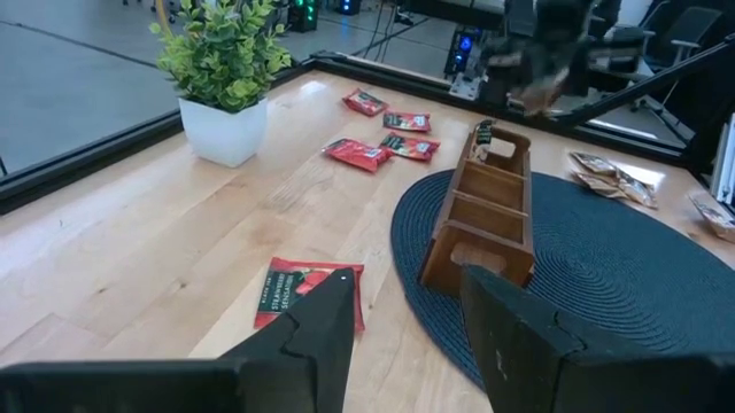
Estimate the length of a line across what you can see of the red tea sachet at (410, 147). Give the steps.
Physical size ≈ 7.2 cm
Edge pixels: (382, 141), (432, 152)
Apparent size = sqrt((432 - 382)^2 + (152 - 141)^2) = 51 px
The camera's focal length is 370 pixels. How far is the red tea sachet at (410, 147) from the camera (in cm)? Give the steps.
Distance from the camera = focal length * physical size / apparent size = 370 * 7.2 / 51 = 52.2 cm
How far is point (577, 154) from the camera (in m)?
0.600
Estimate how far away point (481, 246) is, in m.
0.278
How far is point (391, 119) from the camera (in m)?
0.587
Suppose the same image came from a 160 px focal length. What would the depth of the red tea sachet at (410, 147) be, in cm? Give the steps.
Distance from the camera = focal length * physical size / apparent size = 160 * 7.2 / 51 = 22.6 cm
